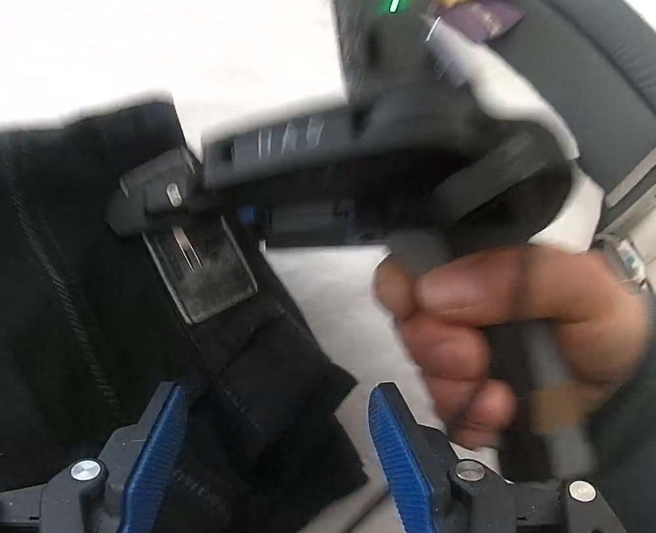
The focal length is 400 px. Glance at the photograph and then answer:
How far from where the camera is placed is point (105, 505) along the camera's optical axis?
59 mm

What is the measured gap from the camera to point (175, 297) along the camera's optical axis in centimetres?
17.3

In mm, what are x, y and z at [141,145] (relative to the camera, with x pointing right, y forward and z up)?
(-89, 177, 60)

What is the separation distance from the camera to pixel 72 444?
0.396 feet

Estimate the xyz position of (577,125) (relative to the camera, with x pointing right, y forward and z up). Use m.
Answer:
(0.868, 1.149, 0.489)

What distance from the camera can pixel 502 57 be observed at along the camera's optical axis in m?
1.223

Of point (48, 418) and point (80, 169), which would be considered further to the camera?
point (80, 169)

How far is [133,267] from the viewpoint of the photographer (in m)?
0.168

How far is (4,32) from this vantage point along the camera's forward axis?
0.235 metres

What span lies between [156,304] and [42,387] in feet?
0.206

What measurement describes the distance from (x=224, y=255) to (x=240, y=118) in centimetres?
17.3

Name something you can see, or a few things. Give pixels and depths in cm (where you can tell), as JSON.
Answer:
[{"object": "white bed", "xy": [27, 31], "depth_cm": 25.1}, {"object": "grey headboard", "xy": [617, 63]}]

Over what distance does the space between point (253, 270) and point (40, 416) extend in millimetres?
119

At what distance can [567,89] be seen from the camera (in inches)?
45.21

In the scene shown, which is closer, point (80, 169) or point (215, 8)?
point (80, 169)

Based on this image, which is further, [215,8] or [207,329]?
[215,8]

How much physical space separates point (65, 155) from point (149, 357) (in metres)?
0.104

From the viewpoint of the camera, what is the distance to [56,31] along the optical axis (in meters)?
0.270
